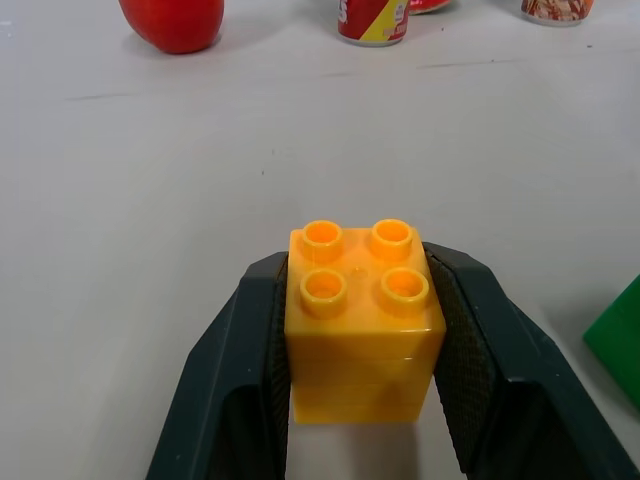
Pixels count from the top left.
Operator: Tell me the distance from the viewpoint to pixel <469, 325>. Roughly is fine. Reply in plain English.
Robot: That's 7 centimetres.
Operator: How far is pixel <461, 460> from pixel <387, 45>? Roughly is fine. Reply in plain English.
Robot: About 31 centimetres apart.
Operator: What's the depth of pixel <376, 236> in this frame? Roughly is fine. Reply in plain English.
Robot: Estimated at 9 centimetres.
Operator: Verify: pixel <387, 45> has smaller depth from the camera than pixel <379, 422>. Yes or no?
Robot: no
